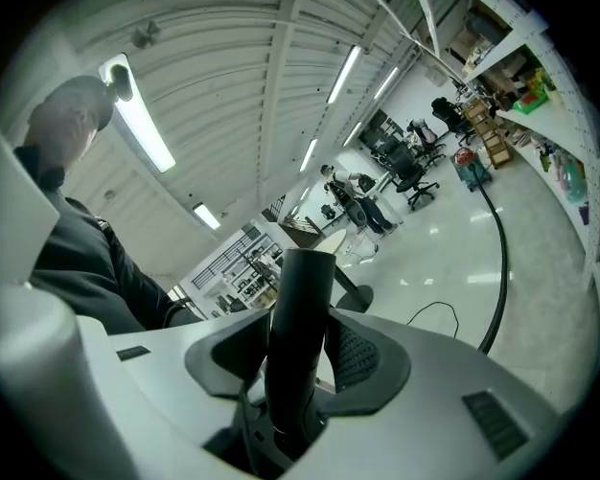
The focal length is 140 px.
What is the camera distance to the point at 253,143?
7.910 ft

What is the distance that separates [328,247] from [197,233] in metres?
3.42

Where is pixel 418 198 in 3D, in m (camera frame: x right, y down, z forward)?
(2.281, -0.786, 2.303)

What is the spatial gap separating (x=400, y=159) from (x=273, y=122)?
7.710ft

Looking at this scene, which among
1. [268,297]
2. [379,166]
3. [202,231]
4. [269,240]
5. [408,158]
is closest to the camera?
[408,158]

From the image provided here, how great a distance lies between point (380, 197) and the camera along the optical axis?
87.51 inches

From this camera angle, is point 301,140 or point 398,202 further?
point 301,140

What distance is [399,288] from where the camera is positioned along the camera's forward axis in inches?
48.82

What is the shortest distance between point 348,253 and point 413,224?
5.033 ft

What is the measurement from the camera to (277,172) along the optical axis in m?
4.07

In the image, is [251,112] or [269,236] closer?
[251,112]

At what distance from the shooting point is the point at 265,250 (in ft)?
14.78

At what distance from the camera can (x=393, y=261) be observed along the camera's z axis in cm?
167.0

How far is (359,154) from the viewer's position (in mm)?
5506

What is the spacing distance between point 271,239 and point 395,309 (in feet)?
13.72

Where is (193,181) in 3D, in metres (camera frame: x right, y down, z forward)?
(-1.804, -0.990, 2.023)

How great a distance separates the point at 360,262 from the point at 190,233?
3762mm

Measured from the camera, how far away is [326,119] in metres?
3.22

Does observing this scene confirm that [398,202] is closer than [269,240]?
Yes

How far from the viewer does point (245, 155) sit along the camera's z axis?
8.379ft

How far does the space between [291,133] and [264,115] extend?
4.036 ft

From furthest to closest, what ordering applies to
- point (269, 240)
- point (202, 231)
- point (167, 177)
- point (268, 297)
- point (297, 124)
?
point (269, 240) → point (268, 297) → point (202, 231) → point (297, 124) → point (167, 177)

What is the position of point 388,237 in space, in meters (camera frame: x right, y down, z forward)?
(1.514, -0.047, 2.269)
